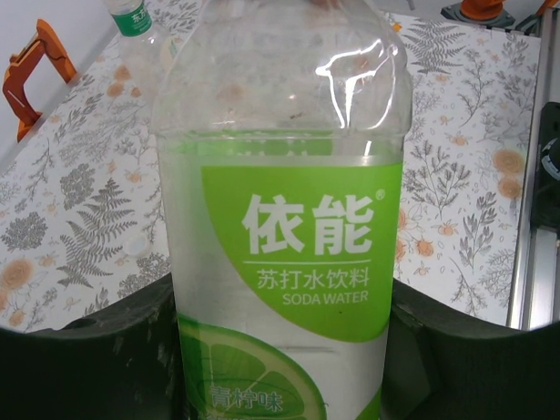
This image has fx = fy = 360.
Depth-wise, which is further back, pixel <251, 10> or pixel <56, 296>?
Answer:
Pixel <56, 296>
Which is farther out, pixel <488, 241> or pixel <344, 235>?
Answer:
Pixel <488, 241>
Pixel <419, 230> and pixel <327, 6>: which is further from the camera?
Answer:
Pixel <419, 230>
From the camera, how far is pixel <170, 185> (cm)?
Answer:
7.3 cm
